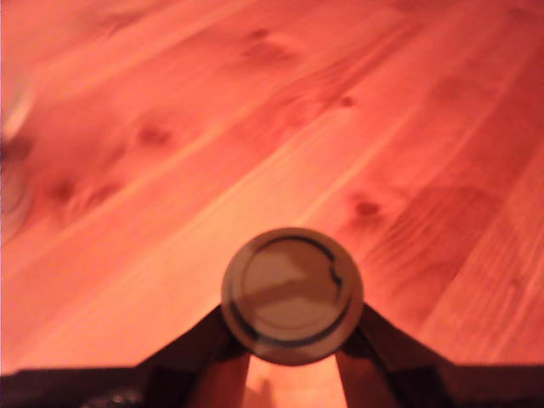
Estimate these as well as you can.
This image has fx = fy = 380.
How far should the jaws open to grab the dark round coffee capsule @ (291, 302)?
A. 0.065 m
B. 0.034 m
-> B.
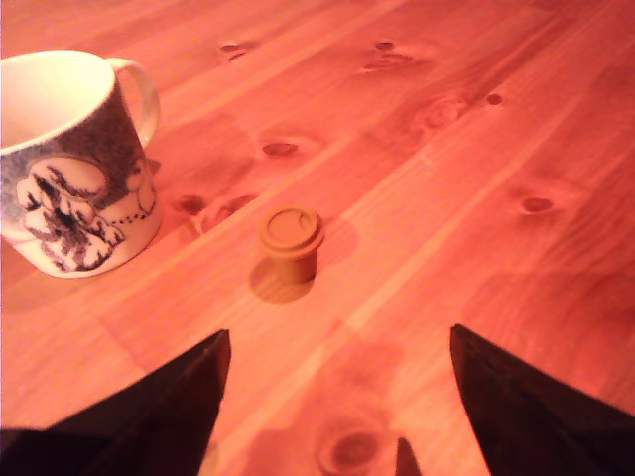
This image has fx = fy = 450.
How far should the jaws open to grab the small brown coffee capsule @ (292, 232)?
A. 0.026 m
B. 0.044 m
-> A.
